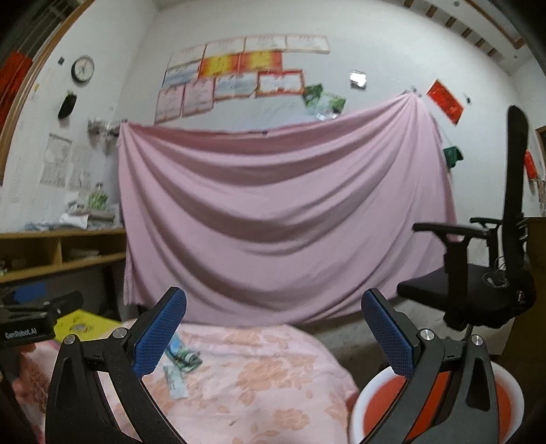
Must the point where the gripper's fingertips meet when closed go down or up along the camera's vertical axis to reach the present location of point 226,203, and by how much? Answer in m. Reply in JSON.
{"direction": "up", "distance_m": 0.147}

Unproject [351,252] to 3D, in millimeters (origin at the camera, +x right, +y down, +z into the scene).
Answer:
(376, 114, 920)

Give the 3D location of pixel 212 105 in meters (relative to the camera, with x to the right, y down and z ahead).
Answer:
(-0.332, -0.701, 1.025)

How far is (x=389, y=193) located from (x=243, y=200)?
724 millimetres

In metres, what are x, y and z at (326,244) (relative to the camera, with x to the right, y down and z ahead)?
(0.259, 0.075, 0.944)

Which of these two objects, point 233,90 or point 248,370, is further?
point 233,90

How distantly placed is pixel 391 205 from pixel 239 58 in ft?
4.188

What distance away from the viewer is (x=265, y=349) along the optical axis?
26.2 cm

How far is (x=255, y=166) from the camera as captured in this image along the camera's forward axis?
0.954 meters

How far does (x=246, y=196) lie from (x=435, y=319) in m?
1.381

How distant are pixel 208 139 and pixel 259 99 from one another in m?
0.376

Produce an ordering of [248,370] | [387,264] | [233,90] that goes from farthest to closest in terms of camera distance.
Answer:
[233,90]
[387,264]
[248,370]

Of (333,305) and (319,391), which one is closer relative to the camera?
(319,391)

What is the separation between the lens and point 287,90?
100.2cm

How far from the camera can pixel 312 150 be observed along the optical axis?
95.3 centimetres

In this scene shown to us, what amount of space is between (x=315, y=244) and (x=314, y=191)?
0.790ft

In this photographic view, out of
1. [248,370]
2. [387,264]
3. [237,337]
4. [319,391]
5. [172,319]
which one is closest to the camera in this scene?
[172,319]

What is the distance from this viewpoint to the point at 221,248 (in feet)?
3.098

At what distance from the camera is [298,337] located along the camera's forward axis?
1.049ft

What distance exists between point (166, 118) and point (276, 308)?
124.5cm

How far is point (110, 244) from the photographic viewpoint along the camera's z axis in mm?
887

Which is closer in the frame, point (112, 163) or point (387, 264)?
point (387, 264)

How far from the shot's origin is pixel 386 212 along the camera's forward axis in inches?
36.07

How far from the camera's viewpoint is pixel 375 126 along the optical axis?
94.1cm

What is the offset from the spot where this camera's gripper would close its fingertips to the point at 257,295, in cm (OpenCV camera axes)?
(-5.9, 26.9, 78.6)

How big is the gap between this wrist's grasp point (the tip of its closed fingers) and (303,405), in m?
0.158

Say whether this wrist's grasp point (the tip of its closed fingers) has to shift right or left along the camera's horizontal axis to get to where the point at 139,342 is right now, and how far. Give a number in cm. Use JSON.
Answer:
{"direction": "left", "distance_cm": 5.1}
